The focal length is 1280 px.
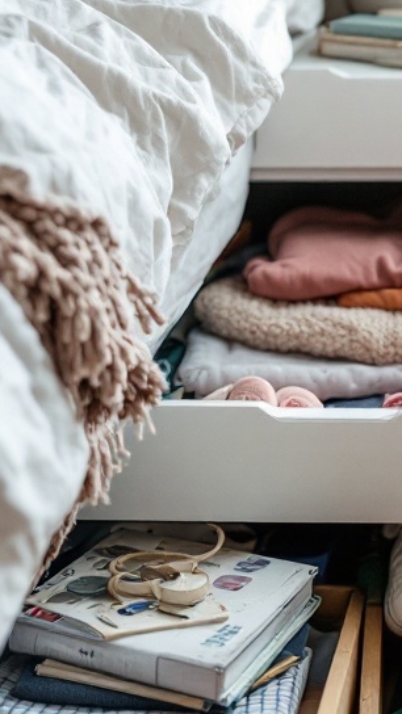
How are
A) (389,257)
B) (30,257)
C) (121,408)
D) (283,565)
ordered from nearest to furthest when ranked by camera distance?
(30,257) → (121,408) → (283,565) → (389,257)

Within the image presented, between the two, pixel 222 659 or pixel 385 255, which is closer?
pixel 222 659

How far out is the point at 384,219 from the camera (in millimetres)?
1729

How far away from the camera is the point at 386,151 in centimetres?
156

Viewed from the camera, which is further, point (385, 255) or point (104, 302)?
point (385, 255)

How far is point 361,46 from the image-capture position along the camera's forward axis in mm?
1617

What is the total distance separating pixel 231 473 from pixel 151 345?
16cm

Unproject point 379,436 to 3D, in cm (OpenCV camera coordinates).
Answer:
(18, 8, 127)

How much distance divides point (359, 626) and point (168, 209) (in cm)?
50

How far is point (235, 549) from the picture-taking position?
1.38 m

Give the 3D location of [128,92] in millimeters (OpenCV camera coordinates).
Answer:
(-57, -206, 997)

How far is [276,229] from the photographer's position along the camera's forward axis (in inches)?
66.9

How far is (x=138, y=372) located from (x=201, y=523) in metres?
0.58

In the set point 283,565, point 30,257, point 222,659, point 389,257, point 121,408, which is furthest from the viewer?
point 389,257

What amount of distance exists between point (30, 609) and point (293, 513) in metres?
0.28

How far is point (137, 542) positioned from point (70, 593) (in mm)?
150

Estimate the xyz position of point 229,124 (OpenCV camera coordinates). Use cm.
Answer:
(3, -21, 115)

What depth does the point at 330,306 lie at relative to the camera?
1512 millimetres

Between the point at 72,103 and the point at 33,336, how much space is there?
248 mm

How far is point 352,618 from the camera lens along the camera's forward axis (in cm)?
130

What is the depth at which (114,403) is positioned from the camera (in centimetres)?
82

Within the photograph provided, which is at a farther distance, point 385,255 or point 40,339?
point 385,255

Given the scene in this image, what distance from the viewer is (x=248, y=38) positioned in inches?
46.3
